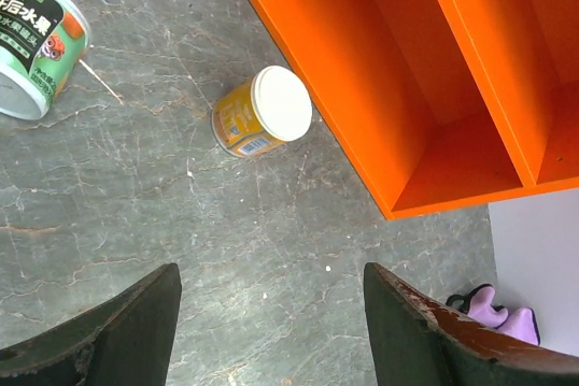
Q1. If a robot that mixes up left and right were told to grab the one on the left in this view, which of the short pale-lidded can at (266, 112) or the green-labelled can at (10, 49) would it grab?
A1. the short pale-lidded can

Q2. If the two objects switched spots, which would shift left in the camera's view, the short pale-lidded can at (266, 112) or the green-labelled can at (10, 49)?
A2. the short pale-lidded can

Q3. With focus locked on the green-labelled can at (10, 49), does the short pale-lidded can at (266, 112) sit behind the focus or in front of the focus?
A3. behind the focus

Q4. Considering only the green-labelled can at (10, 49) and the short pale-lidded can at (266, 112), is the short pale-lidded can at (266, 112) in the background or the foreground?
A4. the background

